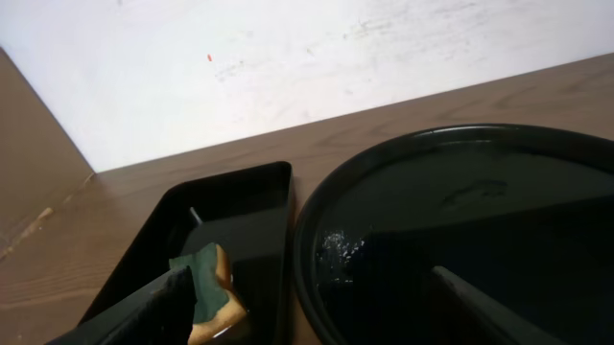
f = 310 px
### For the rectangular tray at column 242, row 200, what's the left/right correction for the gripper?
Should be 9.5 cm left.

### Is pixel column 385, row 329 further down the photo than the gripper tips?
Yes.

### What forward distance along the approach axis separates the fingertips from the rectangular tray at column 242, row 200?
30.9 cm forward.

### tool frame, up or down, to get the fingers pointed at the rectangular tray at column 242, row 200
The gripper should go down.

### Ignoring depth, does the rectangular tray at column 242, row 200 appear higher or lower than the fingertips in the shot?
In the shot, the rectangular tray at column 242, row 200 appears higher than the fingertips.

